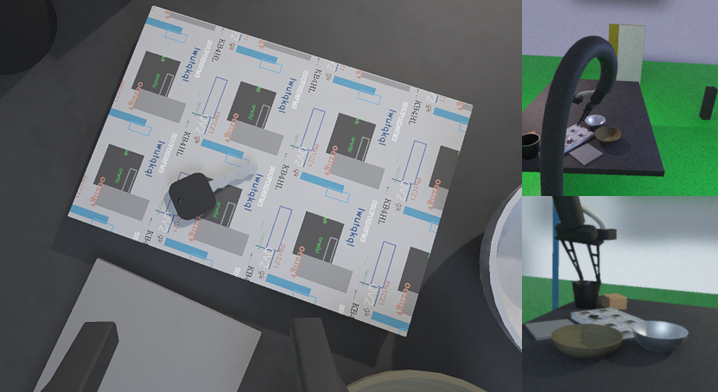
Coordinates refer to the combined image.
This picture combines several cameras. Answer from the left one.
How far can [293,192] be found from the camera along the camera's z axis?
191mm

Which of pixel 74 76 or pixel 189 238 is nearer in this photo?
pixel 189 238

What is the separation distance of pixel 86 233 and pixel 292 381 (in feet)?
0.487

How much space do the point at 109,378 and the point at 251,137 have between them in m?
0.157

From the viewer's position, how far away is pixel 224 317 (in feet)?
0.633

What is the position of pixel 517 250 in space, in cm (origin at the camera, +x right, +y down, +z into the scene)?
(14.6, 3.1, 19.5)

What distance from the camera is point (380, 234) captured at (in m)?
0.187

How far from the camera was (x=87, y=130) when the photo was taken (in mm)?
213

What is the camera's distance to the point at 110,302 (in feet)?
0.641

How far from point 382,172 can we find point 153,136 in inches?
5.16

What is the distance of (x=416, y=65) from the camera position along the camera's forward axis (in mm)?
214

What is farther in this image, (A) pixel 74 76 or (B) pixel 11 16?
(A) pixel 74 76

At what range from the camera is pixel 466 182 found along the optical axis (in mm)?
205

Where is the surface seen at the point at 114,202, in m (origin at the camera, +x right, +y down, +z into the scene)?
(-0.082, 0.003, 0.193)

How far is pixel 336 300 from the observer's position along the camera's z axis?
18.4 cm

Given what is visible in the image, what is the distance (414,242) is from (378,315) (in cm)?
4.4

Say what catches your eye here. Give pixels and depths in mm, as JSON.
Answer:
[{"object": "tile", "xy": [157, 344], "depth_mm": 192}, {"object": "key", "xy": [203, 191], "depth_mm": 189}, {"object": "book", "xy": [313, 154], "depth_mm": 194}]
